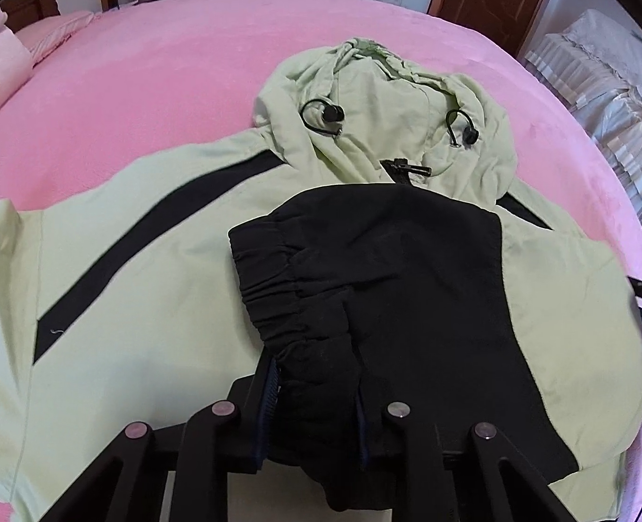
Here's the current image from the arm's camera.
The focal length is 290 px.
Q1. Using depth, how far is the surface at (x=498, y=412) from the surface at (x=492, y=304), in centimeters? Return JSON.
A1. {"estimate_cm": 6.4}

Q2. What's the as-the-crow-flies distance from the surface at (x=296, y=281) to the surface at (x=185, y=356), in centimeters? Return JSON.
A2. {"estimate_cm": 6.8}

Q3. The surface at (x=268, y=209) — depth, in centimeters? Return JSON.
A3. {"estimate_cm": 16.8}

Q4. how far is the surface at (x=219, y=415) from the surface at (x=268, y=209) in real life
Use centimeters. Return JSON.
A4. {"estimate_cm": 12.5}

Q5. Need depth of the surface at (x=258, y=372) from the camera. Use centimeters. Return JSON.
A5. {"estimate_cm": 9.1}

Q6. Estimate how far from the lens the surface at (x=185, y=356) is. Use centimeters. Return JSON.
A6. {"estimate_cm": 12.5}

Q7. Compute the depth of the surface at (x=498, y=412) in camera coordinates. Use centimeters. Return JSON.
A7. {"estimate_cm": 12.1}

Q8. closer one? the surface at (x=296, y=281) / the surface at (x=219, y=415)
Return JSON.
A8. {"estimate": "surface at (x=219, y=415)"}

